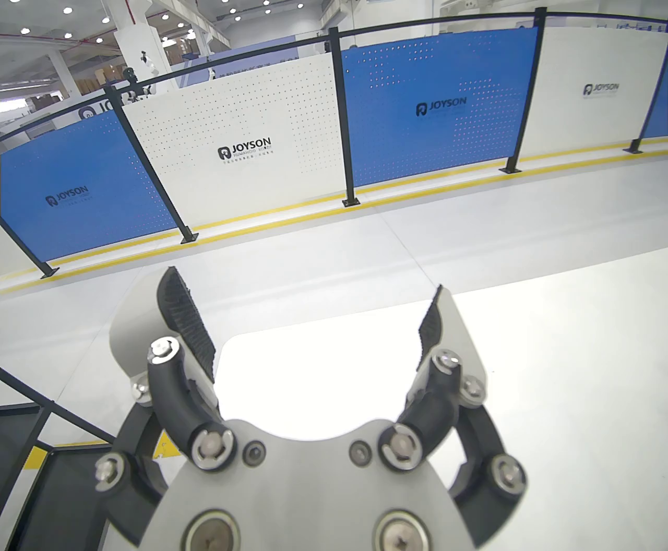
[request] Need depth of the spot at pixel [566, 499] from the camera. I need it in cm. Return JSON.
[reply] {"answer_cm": 22.6}
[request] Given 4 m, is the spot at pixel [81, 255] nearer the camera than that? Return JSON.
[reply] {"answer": true}
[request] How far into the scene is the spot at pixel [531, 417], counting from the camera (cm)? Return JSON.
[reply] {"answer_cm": 29.3}
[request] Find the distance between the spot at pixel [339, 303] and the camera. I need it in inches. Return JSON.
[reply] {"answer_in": 54.2}
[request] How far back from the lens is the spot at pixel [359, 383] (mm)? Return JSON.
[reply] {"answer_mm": 369}
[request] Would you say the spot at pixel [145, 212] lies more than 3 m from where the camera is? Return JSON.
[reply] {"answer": false}
